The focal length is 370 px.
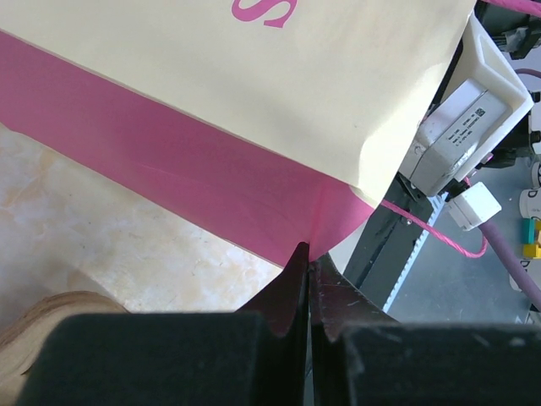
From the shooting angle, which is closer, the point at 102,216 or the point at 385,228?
the point at 102,216

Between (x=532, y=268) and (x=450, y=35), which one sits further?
(x=532, y=268)

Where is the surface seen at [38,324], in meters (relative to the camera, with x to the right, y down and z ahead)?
(-0.125, 0.066, 0.211)

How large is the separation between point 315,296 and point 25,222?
10.16 inches

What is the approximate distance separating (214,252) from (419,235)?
31.1cm

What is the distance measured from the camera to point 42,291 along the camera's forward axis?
278mm

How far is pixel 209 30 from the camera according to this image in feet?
0.357

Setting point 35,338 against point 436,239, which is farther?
point 436,239

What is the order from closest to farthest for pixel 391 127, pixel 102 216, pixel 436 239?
pixel 391 127
pixel 102 216
pixel 436 239

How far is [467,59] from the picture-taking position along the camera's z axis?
0.149 metres

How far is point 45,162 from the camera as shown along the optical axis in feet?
0.919

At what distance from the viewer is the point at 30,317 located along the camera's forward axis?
0.723 feet

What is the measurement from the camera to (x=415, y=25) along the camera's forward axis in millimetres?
101

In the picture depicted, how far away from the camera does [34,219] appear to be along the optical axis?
0.276m

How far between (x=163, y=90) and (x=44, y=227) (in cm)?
21.7

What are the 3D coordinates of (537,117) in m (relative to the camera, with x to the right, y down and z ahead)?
(0.307, -0.098, 0.387)

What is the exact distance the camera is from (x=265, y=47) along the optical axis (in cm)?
10.5

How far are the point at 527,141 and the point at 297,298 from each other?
0.431m

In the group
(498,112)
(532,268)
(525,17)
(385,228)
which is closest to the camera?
(498,112)

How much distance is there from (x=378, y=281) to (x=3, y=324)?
1.214 feet

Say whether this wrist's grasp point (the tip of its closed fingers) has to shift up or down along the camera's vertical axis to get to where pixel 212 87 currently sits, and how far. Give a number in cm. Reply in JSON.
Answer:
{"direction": "up", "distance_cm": 5.3}

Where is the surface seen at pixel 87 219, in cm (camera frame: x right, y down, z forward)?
(-13.8, 1.3, 29.4)

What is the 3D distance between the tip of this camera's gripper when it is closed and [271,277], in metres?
0.240

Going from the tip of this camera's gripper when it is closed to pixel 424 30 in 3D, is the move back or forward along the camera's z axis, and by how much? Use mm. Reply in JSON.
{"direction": "back", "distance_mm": 47}

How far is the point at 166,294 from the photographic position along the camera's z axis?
32.4 centimetres

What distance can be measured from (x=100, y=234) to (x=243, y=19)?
0.241 m

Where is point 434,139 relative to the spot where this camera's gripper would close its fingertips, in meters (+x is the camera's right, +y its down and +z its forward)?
(0.053, -0.046, 0.001)
